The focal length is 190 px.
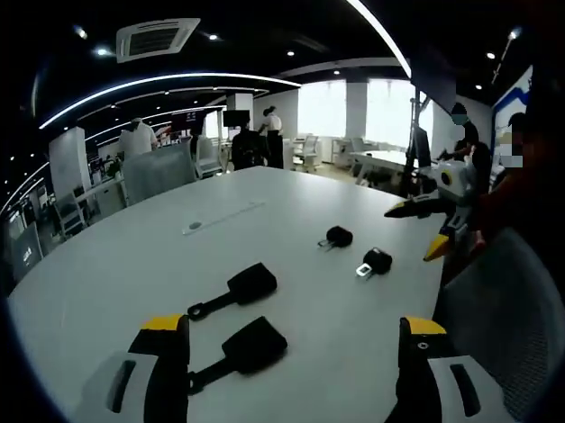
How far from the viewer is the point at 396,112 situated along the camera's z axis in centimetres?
321.0

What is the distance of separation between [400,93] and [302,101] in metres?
2.657

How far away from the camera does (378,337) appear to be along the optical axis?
7.70 inches

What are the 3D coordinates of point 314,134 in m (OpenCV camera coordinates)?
(0.813, -2.061, 4.745)

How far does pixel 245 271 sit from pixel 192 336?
0.461 ft

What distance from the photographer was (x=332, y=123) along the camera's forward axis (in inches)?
171.69

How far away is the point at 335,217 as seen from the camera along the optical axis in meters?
0.532

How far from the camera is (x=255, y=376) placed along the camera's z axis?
0.163 m

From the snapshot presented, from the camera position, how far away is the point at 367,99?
3545 millimetres

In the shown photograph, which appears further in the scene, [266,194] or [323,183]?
[323,183]

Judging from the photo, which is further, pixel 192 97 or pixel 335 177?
pixel 192 97

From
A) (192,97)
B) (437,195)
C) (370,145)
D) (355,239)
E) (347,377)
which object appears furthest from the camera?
(192,97)

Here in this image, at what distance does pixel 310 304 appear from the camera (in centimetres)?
26.6

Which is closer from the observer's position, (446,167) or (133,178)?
(446,167)

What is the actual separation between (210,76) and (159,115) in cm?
237.2

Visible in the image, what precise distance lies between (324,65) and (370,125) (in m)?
1.856

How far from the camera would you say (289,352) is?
0.194 metres

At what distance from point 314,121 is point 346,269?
16.557ft

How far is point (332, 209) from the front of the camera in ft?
1.913

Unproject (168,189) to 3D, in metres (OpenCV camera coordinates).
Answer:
(-0.662, -0.139, 0.961)

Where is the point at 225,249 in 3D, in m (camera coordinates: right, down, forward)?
(-0.127, 0.084, 0.407)

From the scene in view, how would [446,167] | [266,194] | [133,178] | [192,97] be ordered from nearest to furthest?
[446,167] < [266,194] < [133,178] < [192,97]

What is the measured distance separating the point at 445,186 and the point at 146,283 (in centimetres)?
58.9
